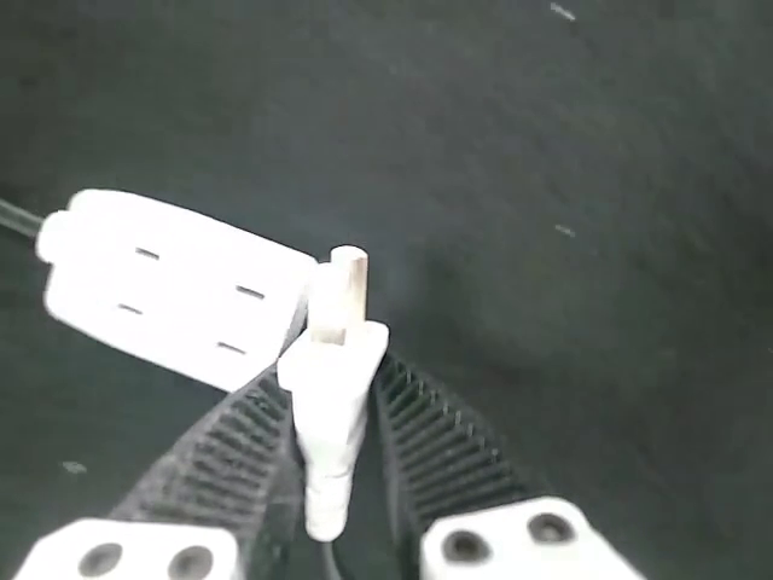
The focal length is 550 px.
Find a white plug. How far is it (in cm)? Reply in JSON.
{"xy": [329, 367], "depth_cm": 11.1}
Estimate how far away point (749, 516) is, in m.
0.137
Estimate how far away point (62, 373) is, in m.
0.131
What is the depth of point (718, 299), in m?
0.131
